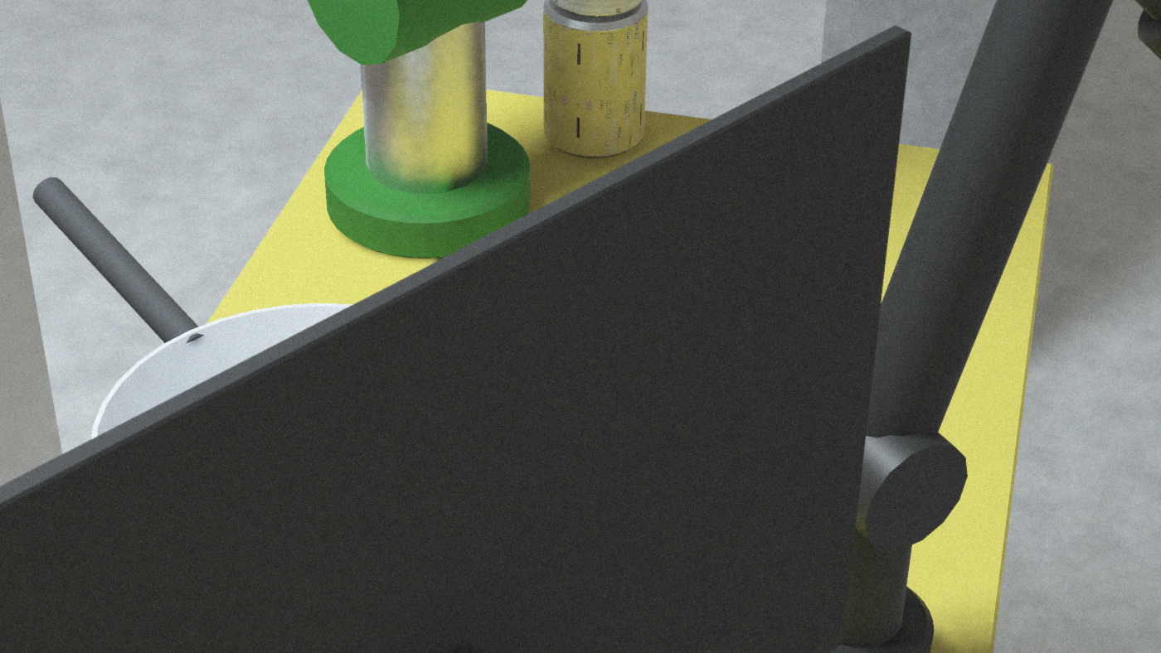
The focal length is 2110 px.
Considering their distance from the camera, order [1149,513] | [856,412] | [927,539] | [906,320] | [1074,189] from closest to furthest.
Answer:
[856,412], [906,320], [927,539], [1149,513], [1074,189]

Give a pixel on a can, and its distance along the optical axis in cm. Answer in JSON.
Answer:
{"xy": [594, 81], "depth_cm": 148.8}

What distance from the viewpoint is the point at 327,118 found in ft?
10.125

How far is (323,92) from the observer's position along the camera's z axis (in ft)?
10.324

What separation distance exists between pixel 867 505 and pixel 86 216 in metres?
0.585

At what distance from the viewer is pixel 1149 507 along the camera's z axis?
2.400 m

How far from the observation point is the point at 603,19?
4.823ft

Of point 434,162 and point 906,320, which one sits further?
point 434,162

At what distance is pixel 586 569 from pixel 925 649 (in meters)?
0.366

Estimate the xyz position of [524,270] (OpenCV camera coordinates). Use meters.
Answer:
(-0.018, -0.018, 0.668)

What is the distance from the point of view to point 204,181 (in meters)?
2.944

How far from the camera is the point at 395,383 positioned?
64.7cm

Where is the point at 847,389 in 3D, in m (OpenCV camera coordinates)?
(0.108, 0.026, 0.853)

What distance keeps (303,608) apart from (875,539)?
0.418 meters

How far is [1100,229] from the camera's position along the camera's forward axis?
112.75 inches

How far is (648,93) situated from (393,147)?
1.774m

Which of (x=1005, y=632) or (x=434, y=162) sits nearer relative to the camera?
(x=434, y=162)

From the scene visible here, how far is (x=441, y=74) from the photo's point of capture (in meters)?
1.374
